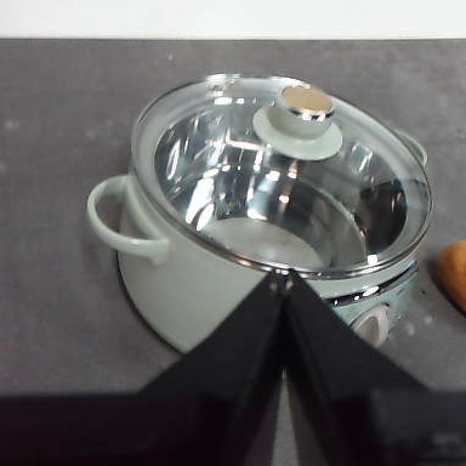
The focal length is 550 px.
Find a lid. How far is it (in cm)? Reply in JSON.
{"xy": [317, 202], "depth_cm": 53.5}
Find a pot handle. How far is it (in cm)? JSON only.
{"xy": [112, 187], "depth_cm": 39.4}
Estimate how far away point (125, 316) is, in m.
0.453
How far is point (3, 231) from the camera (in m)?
0.492
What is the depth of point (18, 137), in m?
0.594
